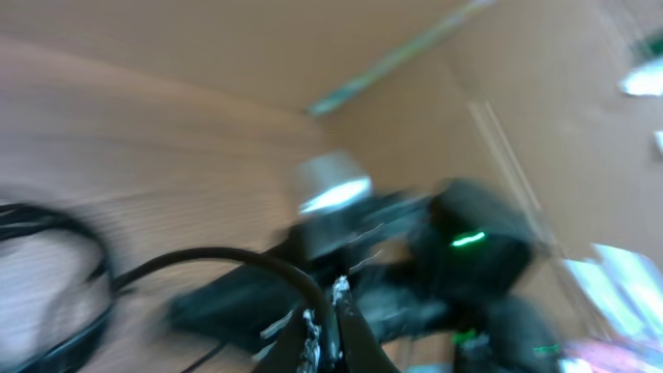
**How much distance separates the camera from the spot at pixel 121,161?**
53.9 centimeters.

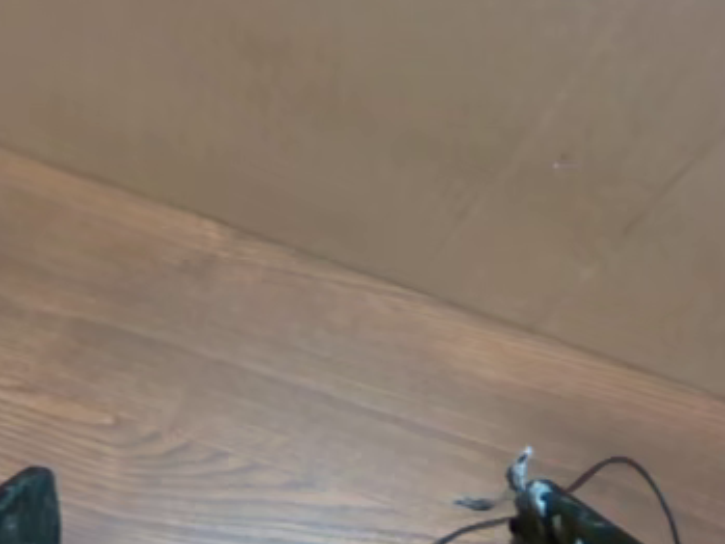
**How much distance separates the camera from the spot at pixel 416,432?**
67.5 centimeters.

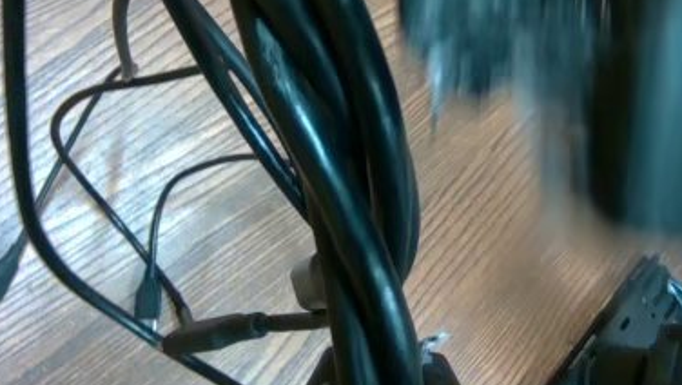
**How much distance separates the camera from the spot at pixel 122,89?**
45.6 centimeters.

